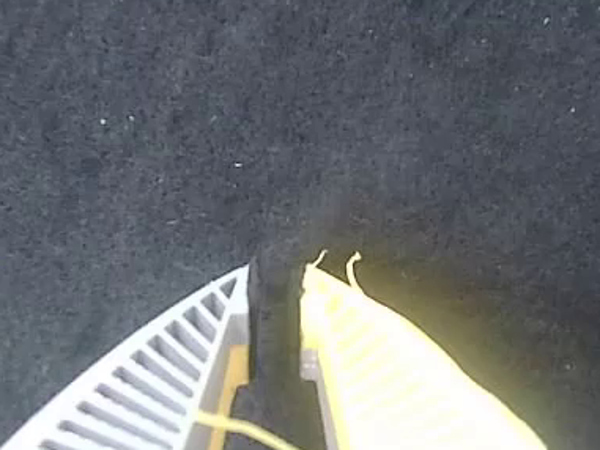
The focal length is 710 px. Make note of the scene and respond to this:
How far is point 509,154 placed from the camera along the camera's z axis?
0.136 m

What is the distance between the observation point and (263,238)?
0.463 feet

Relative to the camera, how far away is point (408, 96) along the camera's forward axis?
137 mm

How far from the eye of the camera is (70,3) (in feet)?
0.502

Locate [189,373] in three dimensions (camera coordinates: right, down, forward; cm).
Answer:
(-1.6, 2.1, 10.5)

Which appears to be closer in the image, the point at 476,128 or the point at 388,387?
the point at 388,387

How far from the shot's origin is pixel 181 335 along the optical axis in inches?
4.49

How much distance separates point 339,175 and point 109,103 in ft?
0.161

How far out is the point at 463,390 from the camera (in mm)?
97

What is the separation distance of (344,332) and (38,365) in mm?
68

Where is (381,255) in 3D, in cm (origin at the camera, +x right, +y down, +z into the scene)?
(1.6, 0.6, 13.9)

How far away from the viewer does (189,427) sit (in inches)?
3.74

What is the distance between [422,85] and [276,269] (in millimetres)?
46

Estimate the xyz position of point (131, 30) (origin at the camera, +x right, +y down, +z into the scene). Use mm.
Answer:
(-36, -42, 152)

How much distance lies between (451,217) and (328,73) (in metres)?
0.037

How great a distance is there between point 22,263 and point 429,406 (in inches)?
3.53

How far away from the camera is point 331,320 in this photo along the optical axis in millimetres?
117

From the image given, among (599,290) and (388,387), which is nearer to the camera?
(388,387)

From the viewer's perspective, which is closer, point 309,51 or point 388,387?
point 388,387

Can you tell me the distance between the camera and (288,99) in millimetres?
140

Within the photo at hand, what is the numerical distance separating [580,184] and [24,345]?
0.113m
